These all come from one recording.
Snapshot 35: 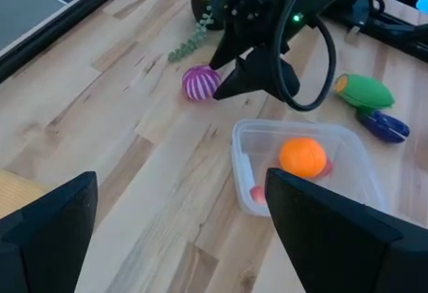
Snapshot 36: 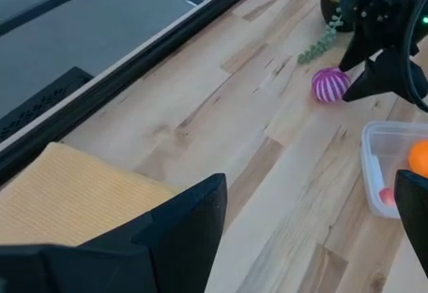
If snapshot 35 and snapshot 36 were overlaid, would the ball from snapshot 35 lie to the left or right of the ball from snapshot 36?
Left.
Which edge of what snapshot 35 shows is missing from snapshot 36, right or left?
Right.
